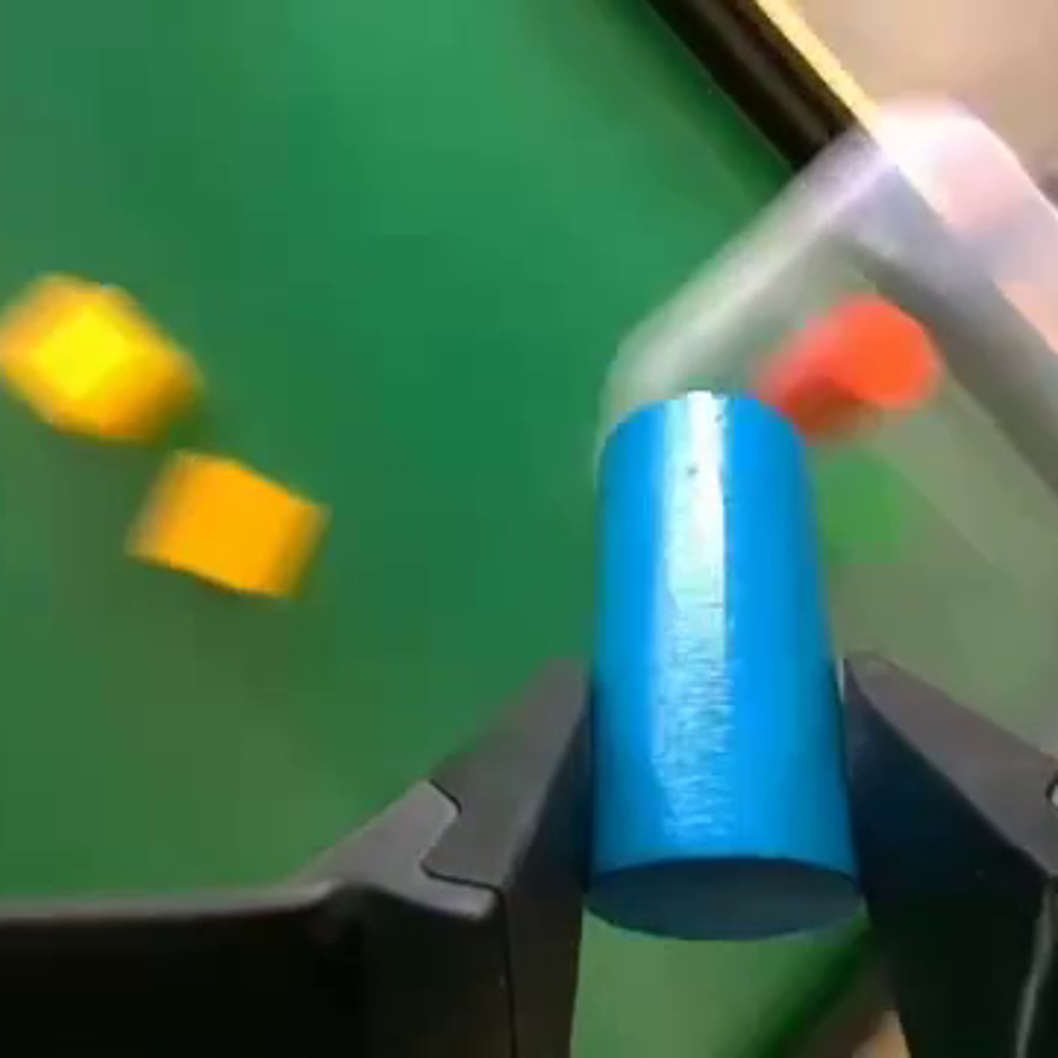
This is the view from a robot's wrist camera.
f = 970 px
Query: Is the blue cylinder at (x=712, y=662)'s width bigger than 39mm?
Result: no
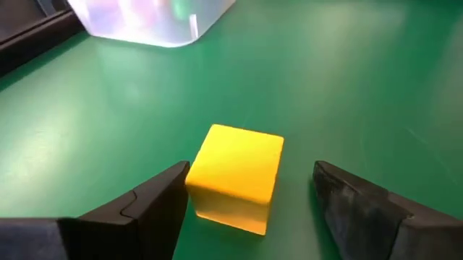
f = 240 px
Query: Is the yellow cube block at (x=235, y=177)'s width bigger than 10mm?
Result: yes
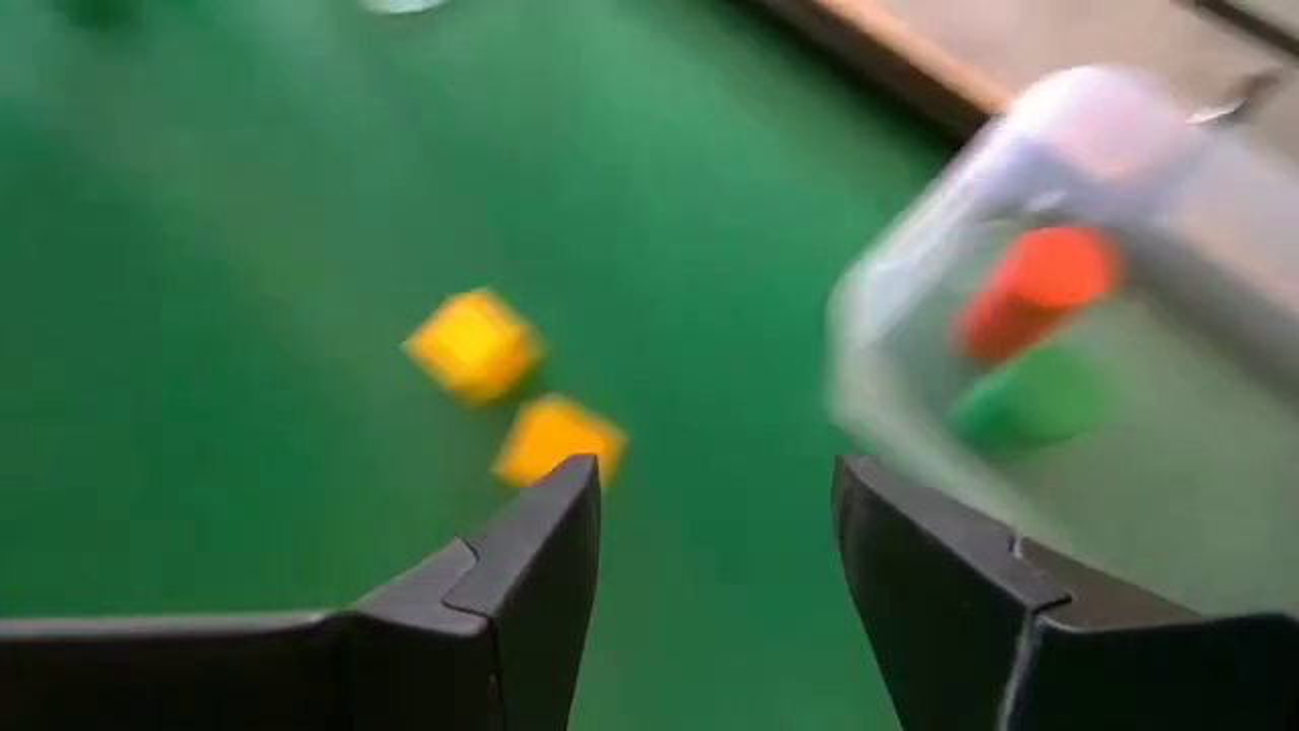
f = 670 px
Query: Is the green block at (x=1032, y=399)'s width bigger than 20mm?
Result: yes
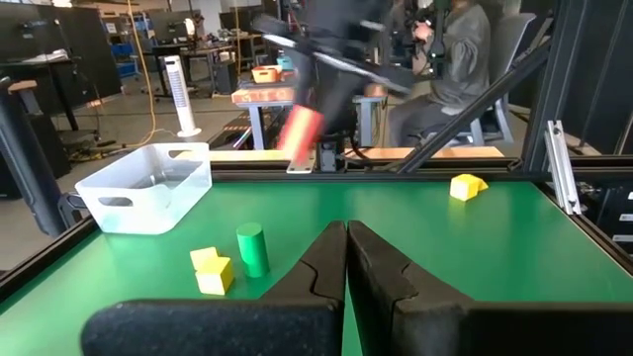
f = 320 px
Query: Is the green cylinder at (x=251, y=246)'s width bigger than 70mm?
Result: no
